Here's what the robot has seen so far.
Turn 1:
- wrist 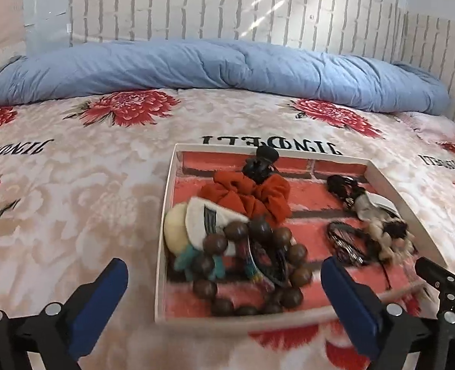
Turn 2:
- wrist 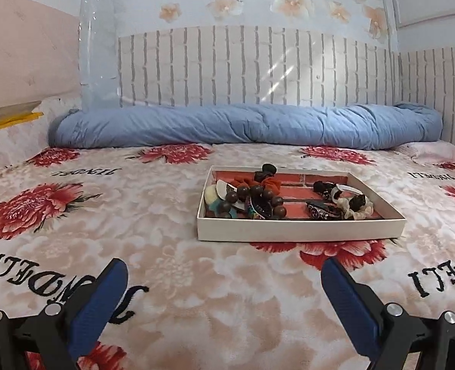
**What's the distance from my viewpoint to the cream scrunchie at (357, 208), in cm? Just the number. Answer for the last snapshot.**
36.2

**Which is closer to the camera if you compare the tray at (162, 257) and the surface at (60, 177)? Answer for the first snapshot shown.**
tray at (162, 257)

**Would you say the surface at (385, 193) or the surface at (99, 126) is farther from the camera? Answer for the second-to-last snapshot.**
surface at (99, 126)

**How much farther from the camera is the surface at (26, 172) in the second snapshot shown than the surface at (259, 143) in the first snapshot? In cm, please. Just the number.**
20.9

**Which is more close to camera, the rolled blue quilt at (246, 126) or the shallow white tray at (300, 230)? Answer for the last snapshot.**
shallow white tray

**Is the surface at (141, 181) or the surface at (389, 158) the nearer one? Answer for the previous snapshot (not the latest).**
surface at (141, 181)

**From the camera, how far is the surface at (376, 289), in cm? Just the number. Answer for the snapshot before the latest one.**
19.8

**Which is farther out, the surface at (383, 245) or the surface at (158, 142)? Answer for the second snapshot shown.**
surface at (158, 142)

